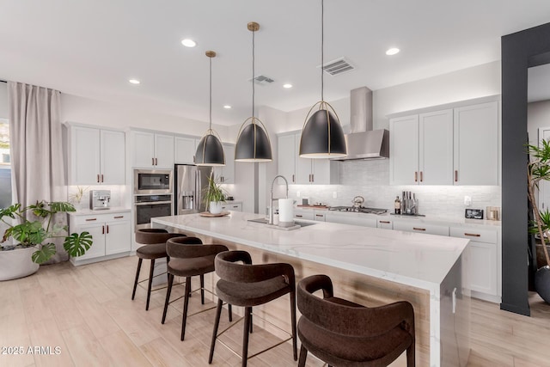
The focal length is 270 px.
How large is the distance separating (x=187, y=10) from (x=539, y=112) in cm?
554

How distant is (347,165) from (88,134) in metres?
4.58

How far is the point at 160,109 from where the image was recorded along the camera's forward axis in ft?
18.6

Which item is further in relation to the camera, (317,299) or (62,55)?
(62,55)

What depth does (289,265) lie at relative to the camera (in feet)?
6.26

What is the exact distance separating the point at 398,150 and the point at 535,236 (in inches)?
93.8

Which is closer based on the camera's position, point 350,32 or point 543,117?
point 350,32

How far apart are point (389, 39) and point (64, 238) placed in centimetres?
569

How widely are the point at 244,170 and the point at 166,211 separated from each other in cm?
206

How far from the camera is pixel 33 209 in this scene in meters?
4.16

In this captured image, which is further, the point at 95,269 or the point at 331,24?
the point at 95,269

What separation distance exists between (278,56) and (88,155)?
3.67m

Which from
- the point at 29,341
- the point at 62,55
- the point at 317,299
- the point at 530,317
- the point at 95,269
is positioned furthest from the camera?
the point at 95,269

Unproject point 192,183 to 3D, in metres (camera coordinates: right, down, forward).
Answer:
(-1.72, 0.00, 5.59)

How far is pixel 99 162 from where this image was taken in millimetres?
4746

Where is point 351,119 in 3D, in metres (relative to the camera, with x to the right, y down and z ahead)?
(1.30, -1.09, 4.59)

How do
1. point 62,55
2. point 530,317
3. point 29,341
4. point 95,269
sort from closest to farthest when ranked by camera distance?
point 29,341 → point 530,317 → point 62,55 → point 95,269

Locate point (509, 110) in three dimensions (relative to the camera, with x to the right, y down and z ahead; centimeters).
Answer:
(247, -77, 284)

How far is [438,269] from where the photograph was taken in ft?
4.56

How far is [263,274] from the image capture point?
1.70 meters

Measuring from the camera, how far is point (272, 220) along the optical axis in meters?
2.68

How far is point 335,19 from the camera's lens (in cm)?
262

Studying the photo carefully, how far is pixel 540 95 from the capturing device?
421cm
